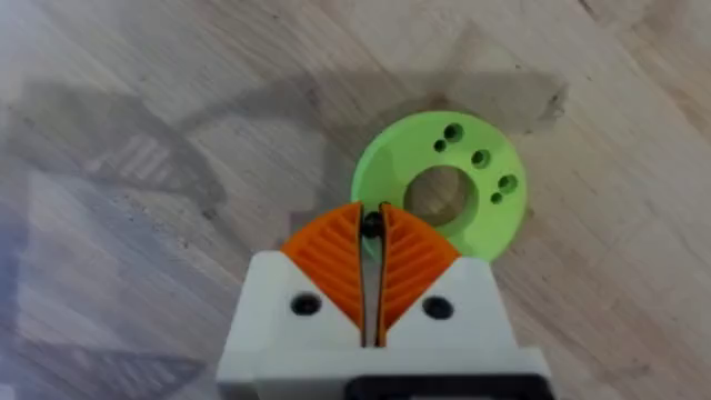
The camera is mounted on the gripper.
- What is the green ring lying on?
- A wooden surface
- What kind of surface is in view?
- It is a light brown wooden surface with visible grain and some shadows across it.
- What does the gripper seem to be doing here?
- Gripping or reaching for a green ring
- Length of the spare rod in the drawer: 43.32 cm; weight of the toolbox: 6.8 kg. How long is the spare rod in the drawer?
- 43.32 cm
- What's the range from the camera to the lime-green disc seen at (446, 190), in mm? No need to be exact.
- about 221 millimeters
